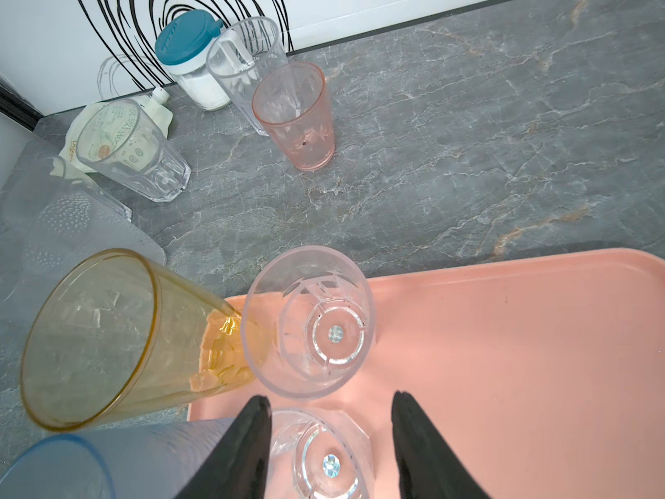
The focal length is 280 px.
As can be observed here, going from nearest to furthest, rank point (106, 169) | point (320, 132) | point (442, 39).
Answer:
point (320, 132), point (106, 169), point (442, 39)

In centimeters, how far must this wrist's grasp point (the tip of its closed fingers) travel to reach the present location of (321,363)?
15.2

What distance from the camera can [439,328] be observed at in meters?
0.23

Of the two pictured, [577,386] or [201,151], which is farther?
[201,151]

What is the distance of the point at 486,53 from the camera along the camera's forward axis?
31.6 centimetres

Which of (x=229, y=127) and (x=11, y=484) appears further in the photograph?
(x=229, y=127)

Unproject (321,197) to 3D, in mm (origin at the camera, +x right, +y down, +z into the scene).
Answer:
(-13, -53, 306)

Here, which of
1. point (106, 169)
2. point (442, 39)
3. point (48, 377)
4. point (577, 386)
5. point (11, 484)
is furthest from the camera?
point (442, 39)

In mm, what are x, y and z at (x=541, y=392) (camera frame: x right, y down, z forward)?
(145, 93, 197)

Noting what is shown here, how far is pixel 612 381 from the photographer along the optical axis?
189 mm

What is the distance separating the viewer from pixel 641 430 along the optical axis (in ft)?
0.58

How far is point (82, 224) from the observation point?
0.24 metres

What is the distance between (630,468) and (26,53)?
0.90m

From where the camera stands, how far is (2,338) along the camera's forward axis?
0.36 m

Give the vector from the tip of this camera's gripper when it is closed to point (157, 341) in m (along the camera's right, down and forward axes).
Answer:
(-0.081, -0.009, 0.037)

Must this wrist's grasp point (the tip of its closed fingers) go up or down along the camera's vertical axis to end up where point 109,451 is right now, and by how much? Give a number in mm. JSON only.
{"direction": "down", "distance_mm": 31}

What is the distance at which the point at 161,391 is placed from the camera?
5.71 inches

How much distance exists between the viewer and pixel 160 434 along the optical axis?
151mm

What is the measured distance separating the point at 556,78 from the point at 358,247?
25.6 cm

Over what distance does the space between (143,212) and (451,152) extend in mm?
387

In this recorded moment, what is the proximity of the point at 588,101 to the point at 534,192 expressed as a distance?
0.344 feet

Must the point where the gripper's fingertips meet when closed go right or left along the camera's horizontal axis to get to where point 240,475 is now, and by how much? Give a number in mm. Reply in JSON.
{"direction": "left", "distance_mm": 20}

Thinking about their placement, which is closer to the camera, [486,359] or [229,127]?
[486,359]

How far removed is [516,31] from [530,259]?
0.26m

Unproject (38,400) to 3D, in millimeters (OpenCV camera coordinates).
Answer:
(-144, 69, 135)

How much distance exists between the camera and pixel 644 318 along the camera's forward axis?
19.6 centimetres

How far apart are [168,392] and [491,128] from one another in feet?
1.10
